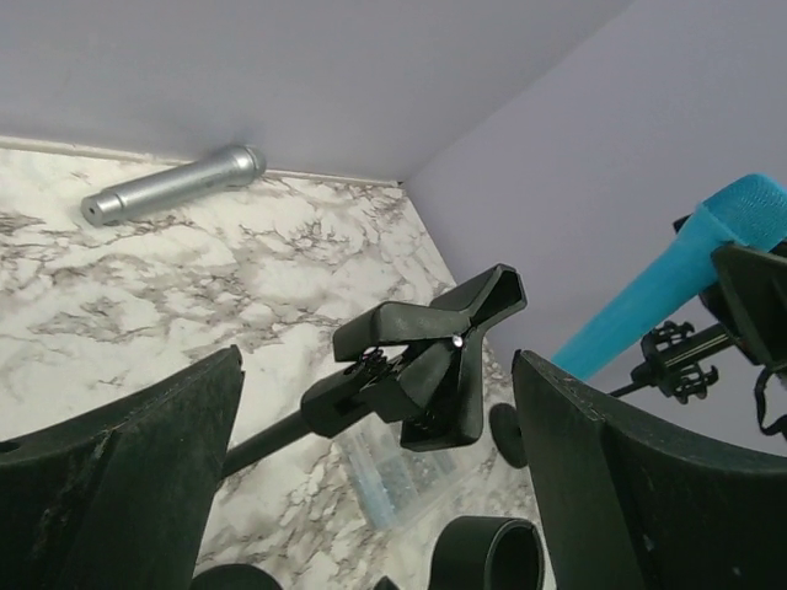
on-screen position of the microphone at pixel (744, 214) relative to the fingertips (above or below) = above
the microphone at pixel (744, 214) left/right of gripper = right
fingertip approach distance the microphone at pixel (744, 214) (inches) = 5.2
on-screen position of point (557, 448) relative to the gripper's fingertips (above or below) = below
